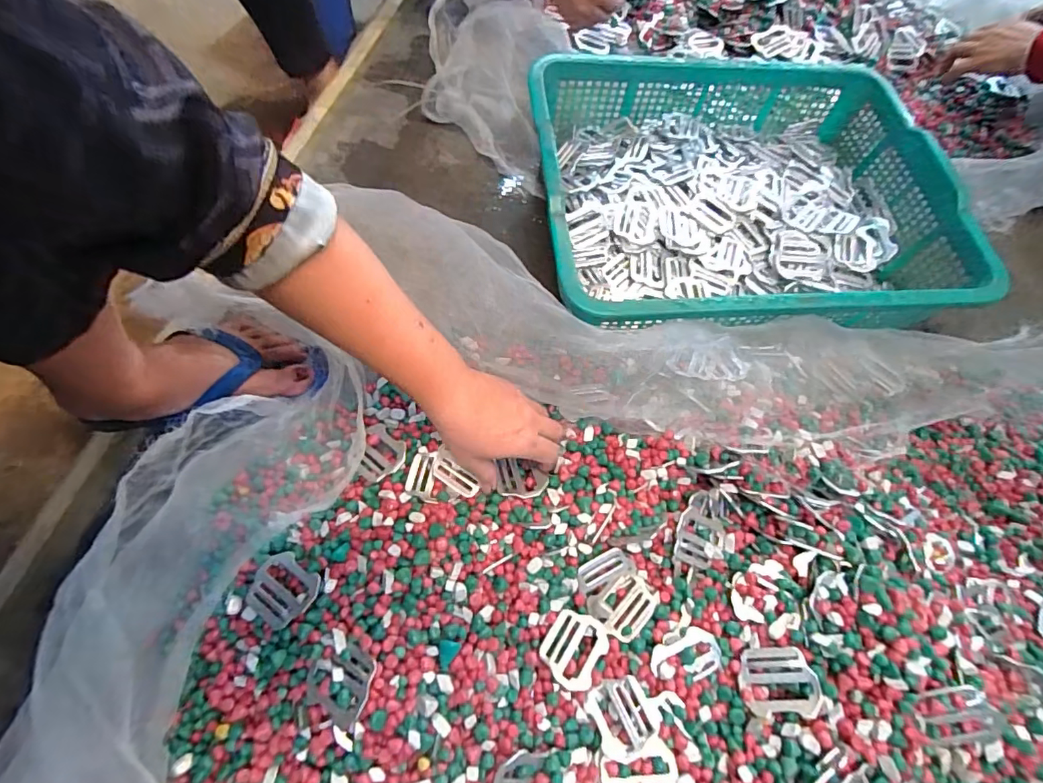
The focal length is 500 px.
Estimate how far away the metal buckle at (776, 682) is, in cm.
39.5
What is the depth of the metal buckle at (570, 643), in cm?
41.6
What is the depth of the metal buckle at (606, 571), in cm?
45.3
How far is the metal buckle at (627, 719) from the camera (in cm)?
39.7
